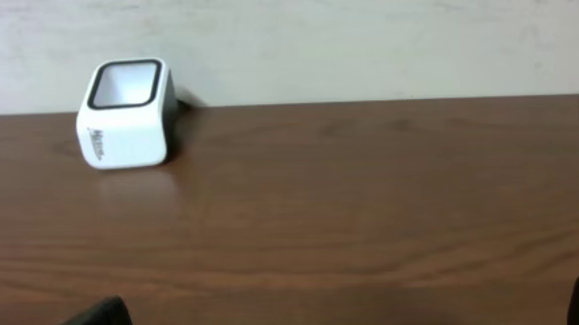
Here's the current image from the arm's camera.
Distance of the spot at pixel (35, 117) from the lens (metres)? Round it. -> 0.65
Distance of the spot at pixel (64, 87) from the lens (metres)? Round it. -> 0.64
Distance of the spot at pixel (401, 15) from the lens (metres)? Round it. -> 0.55
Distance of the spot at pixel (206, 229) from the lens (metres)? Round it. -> 0.39
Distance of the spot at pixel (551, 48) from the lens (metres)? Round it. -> 0.55
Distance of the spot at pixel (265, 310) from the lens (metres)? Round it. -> 0.31
